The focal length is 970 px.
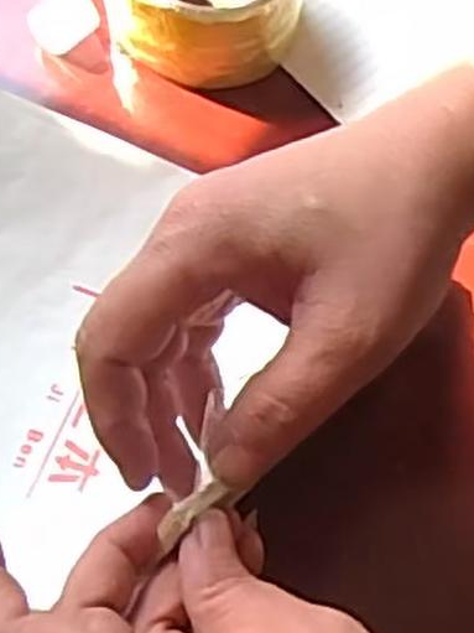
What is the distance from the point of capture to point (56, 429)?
0.37 meters

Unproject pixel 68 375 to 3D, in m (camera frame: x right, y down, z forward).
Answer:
(-0.066, 0.023, 0.381)

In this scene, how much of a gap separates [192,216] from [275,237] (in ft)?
0.08

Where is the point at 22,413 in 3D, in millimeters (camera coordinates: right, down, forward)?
(-82, 37, 374)

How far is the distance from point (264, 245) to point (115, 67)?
25.1cm

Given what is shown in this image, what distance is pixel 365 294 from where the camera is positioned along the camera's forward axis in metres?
0.25

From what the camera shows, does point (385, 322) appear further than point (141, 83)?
No

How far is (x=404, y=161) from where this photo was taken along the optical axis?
25.4cm

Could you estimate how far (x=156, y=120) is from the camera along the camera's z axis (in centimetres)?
45.6

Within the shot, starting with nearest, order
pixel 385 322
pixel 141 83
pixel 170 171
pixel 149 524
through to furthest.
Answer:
pixel 385 322 < pixel 149 524 < pixel 170 171 < pixel 141 83

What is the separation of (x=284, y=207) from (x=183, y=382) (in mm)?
81

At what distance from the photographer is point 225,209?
25.5 cm

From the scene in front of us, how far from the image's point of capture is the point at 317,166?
0.26 meters

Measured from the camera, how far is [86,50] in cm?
47.3

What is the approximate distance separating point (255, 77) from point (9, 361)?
0.18m

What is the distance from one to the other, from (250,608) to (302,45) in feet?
1.01

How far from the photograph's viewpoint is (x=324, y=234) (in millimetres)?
250

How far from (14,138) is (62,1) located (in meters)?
0.10

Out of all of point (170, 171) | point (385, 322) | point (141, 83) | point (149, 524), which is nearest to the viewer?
point (385, 322)

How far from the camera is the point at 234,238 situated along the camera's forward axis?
25.3 centimetres

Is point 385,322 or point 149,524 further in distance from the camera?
point 149,524

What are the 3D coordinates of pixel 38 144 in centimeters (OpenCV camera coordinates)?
(-8.4, -7.3, 40.7)
